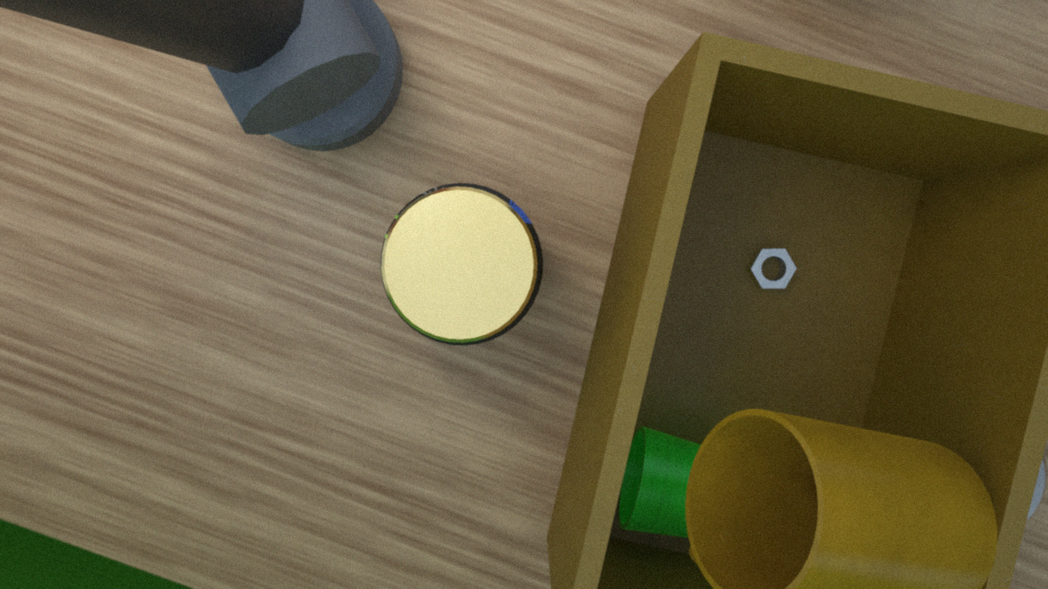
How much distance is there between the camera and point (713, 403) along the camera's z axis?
0.553 meters

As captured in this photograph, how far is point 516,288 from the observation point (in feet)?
1.408

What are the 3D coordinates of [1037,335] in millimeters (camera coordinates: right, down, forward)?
(244, 20, 393)

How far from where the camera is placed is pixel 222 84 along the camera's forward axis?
16.26 inches

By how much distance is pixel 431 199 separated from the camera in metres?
0.427

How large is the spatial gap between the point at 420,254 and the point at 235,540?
26.9cm

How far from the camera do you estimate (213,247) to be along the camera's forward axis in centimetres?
55.1

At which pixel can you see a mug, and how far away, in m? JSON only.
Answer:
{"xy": [865, 509], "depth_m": 0.351}

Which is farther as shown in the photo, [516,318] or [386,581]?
[386,581]

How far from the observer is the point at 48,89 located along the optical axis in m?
0.547

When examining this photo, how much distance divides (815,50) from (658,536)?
34.0 centimetres

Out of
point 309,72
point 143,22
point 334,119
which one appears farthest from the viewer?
point 334,119

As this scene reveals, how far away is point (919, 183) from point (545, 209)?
248 millimetres

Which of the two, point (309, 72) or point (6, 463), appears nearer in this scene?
point (309, 72)

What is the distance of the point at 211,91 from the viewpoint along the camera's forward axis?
547mm

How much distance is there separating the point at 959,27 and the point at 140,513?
635mm

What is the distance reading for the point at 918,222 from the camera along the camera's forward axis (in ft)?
1.772

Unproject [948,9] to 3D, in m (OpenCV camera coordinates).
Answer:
(0.280, -0.188, 0.545)
